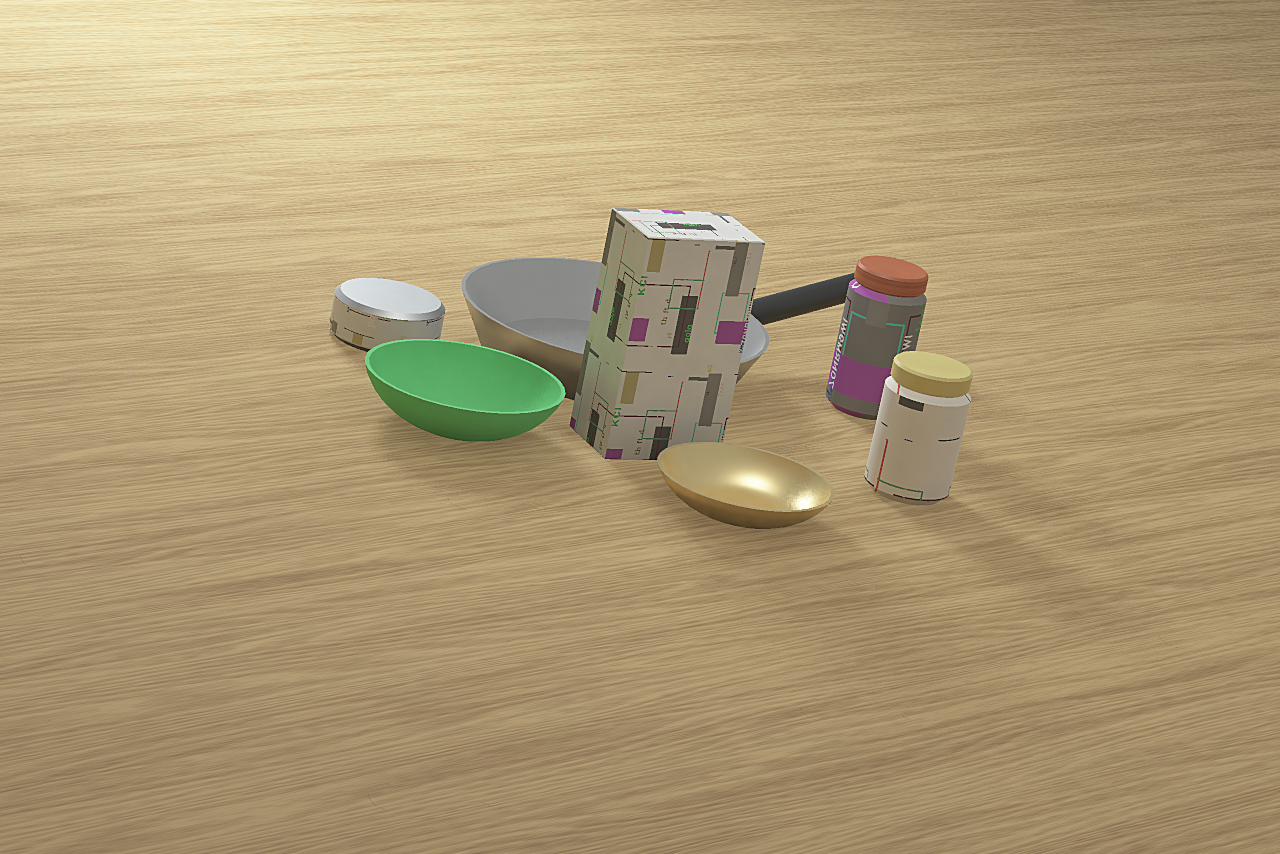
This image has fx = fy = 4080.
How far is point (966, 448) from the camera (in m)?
3.11
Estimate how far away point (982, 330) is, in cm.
341.0
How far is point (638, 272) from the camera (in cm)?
289.5
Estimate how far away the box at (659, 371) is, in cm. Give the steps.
Real span ≈ 18.3 cm
Edges: (642, 459), (691, 211)
Apparent span = √((691 - 642)² + (459 - 211)²) = 253 px
Distance from the camera = focal length · real span / apparent span = 4080 · 18.3 / 253 = 295.1 cm
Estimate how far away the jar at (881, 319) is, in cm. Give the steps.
Real span ≈ 12.5 cm
Edges: (860, 417), (895, 258)
Apparent span = √((895 - 860)² + (417 - 258)²) = 163 px
Distance from the camera = focal length · real span / apparent span = 4080 · 12.5 / 163 = 312.9 cm
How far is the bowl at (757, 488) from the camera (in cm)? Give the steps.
Real span ≈ 12.2 cm
Edges: (660, 471), (830, 502)
Apparent span = √((830 - 660)² + (502 - 471)²) = 173 px
Distance from the camera = focal length · real span / apparent span = 4080 · 12.2 / 173 = 287.7 cm
